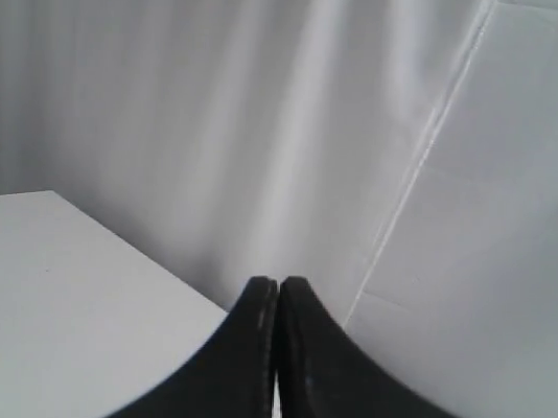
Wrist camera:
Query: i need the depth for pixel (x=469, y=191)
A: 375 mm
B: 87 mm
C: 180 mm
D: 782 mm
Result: D
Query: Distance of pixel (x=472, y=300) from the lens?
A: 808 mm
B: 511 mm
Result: A
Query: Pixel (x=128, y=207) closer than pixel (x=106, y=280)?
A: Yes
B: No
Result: B
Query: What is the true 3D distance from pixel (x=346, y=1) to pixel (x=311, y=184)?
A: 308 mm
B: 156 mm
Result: A
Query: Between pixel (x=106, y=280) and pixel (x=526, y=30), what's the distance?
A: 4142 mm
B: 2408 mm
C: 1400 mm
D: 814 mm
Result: D
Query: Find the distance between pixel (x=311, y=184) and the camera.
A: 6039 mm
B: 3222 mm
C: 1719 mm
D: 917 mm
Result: D
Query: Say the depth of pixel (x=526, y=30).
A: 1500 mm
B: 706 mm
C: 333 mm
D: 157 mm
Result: B
